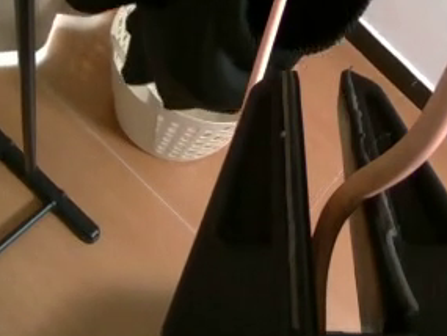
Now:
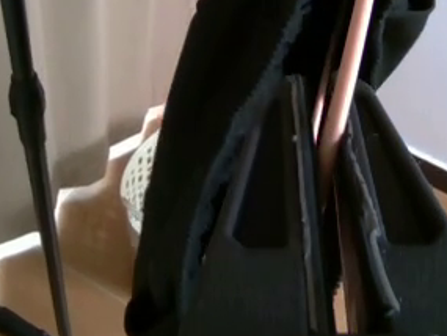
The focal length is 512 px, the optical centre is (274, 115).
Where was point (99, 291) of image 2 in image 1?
[74, 119]
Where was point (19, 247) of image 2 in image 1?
[4, 56]
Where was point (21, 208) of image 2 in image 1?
[11, 18]
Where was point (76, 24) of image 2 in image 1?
out of view
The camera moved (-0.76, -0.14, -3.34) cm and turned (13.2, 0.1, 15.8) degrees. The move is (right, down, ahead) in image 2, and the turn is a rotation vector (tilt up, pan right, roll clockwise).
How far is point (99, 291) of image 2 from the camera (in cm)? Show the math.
Match in image 1: (74, 119)
Lens distortion: small
With the camera's turn undone = (74, 119) rotated by (-13.2, -0.1, -15.8) degrees = (90, 296)
Parallax in x = 90 - 99 = -9 px, too small to triangulate
Depth ≈ 121.5 cm
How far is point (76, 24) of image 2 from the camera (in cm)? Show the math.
Match in image 1: out of view, so can't triangulate
Depth ≈ 97.1 cm
